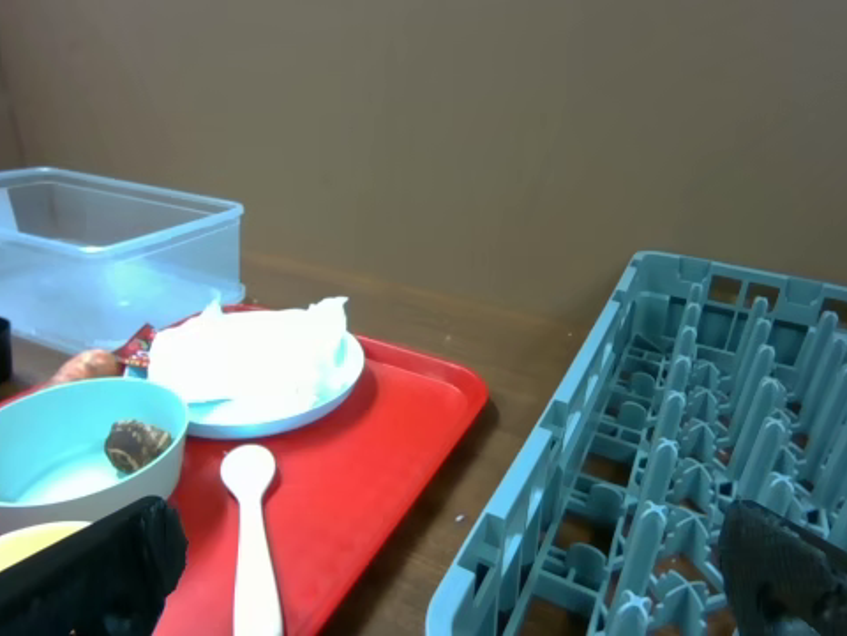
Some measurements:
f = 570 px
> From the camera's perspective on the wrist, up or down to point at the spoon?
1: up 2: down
2: down
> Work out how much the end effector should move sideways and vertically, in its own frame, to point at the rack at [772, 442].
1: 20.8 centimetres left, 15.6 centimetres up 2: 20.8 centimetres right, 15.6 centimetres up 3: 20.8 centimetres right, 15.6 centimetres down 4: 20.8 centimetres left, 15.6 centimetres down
3: 20.8 centimetres right, 15.6 centimetres down
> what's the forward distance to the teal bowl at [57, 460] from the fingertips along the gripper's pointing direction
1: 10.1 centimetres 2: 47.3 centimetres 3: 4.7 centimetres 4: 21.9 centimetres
4: 21.9 centimetres
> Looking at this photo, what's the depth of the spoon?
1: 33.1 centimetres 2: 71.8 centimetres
1: 33.1 centimetres
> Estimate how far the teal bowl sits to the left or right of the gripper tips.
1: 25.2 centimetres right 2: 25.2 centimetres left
2: 25.2 centimetres left
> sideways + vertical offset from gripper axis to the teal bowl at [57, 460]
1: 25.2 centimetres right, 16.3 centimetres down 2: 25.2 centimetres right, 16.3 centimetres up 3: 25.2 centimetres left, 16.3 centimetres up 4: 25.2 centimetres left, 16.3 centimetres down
4: 25.2 centimetres left, 16.3 centimetres down
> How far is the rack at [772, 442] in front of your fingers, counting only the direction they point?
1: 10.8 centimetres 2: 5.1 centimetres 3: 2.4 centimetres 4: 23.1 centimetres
4: 23.1 centimetres
